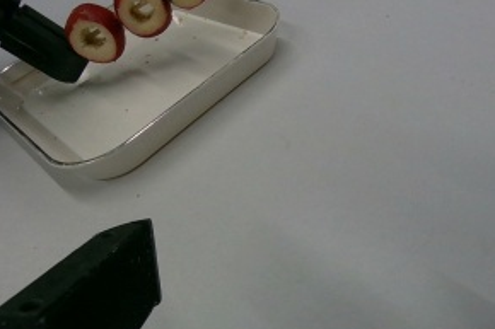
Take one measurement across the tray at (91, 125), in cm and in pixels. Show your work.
Actual size ≈ 14.1 cm
Edges: (15, 136), (272, 52)
Size in the image = √((272 − 15)² + (136 − 52)²) = 270 px
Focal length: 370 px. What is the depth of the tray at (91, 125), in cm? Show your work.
Depth = focal length × actual size ÷ size in the image = 370 × 14.1 ÷ 270 = 19.3 cm
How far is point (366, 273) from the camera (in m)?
0.128
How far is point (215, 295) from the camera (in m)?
0.134
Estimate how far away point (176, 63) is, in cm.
23.3
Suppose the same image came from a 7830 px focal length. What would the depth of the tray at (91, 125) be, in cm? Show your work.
Depth = focal length × actual size ÷ size in the image = 7830 × 14.1 ÷ 270 = 408.9 cm
